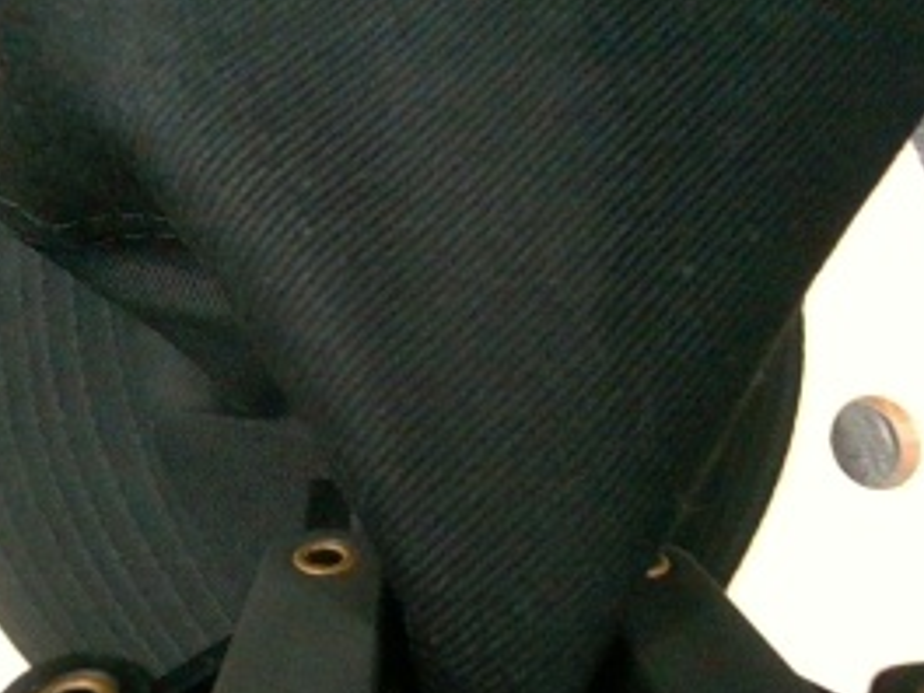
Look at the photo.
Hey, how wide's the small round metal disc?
4.5 centimetres
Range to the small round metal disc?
38.6 centimetres
